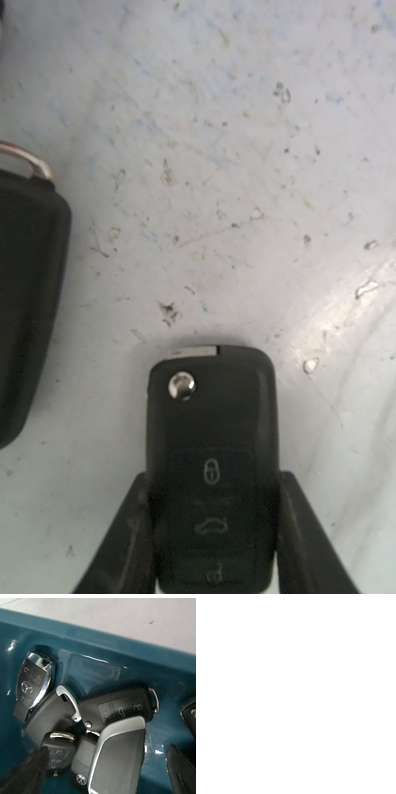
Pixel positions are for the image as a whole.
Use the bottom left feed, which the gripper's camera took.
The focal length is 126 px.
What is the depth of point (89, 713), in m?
0.112
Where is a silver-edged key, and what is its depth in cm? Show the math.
Location: (118, 754)
Endpoints: (94, 750), (142, 761)
Apparent size = √((142 - 94)² + (761 - 750)²) = 49 px
Actual size ≈ 3.8 cm
Depth = focal length × actual size / apparent size = 126 × 3.8 / 49 = 9.8 cm
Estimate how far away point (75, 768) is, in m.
0.127
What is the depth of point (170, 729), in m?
0.112
